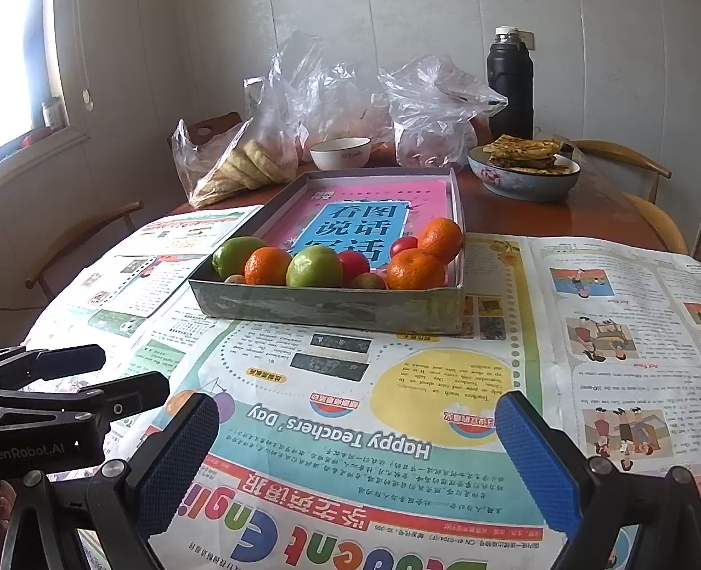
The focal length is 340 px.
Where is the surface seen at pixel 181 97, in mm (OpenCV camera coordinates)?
(-769, -856, 1221)

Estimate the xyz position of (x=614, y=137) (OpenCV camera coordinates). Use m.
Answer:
(1.015, -0.589, 0.915)

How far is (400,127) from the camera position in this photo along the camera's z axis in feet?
1.743

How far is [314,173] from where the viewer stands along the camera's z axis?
503 mm

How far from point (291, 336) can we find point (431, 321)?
106 millimetres

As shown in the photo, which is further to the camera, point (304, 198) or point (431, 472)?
point (304, 198)

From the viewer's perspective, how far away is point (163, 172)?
1209 millimetres

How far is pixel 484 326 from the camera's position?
9.32 inches

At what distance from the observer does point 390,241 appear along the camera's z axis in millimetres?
339

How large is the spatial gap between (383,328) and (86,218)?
1173 millimetres

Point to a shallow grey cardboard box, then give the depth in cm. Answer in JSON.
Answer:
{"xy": [319, 306], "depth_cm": 24.3}

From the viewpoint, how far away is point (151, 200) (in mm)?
1164

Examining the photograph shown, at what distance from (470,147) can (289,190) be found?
0.310 meters

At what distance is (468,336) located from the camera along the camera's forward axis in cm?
23.1

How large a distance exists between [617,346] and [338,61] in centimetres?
63.7

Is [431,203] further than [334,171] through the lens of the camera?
No

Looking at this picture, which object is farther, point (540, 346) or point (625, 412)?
point (540, 346)

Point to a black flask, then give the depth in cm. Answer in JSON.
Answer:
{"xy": [509, 84], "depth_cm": 54.1}

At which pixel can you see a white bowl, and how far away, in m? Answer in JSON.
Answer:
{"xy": [339, 153], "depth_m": 0.546}

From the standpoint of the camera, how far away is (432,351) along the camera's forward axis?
0.731 feet
